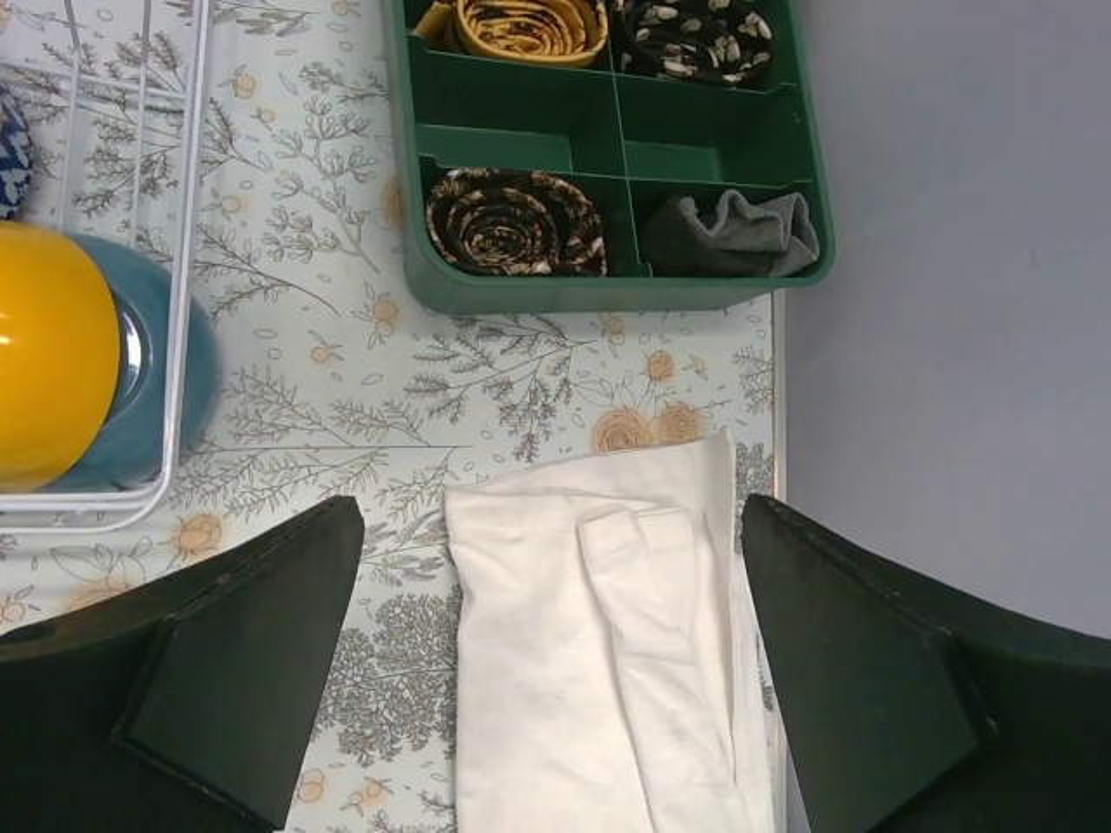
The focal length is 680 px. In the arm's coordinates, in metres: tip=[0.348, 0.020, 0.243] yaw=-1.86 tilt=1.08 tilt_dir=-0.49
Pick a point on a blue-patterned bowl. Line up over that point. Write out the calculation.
Blue-patterned bowl: at (18, 169)
Spot straight below the gripper: (404, 530)
Error right in the image: about -0.178 m
Error up in the image: about 0.154 m
Image right, in the arm's axes = (cos(yaw), sin(yaw)) = (cos(-1.86), sin(-1.86)) = (-0.285, -0.958)
Image up, in the arm's axes = (-sin(yaw), cos(yaw)) = (0.958, -0.285)
Move = error right * image right + error up * image up = -0.178 * (-0.285, -0.958) + 0.154 * (0.958, -0.285) = (0.198, 0.127) m
Goal = tip + move = (0.348, 0.020) + (0.198, 0.127) = (0.546, 0.147) m
Length of the move = sqrt(0.198^2 + 0.127^2) = 0.235 m
Lined up before the move (within 0.02 m)? 0.235 >= 0.02, so no
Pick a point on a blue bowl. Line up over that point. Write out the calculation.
Blue bowl: at (122, 459)
Spot straight below the gripper: (404, 530)
Error right in the image: about -0.122 m
Error up in the image: about 0.025 m
Image right, in the arm's axes = (cos(yaw), sin(yaw)) = (cos(-1.86), sin(-1.86)) = (-0.285, -0.958)
Image up, in the arm's axes = (-sin(yaw), cos(yaw)) = (0.958, -0.285)
Move = error right * image right + error up * image up = -0.122 * (-0.285, -0.958) + 0.025 * (0.958, -0.285) = (0.059, 0.110) m
Goal = tip + move = (0.348, 0.020) + (0.059, 0.110) = (0.407, 0.130) m
Length of the move = sqrt(0.059^2 + 0.110^2) = 0.125 m
Lined up before the move (within 0.02 m)? 0.125 >= 0.02, so no
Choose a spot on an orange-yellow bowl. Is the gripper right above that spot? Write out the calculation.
Orange-yellow bowl: at (59, 328)
Spot straight below the gripper: (404, 530)
Error right in the image: about -0.138 m
Error up in the image: about 0.068 m
Image right, in the arm's axes = (cos(yaw), sin(yaw)) = (cos(-1.86), sin(-1.86)) = (-0.285, -0.958)
Image up, in the arm's axes = (-sin(yaw), cos(yaw)) = (0.958, -0.285)
Move = error right * image right + error up * image up = -0.138 * (-0.285, -0.958) + 0.068 * (0.958, -0.285) = (0.104, 0.113) m
Goal = tip + move = (0.348, 0.020) + (0.104, 0.113) = (0.452, 0.133) m
Length of the move = sqrt(0.104^2 + 0.113^2) = 0.154 m
Lined up (within 0.02 m)? 0.154 >= 0.02, so no
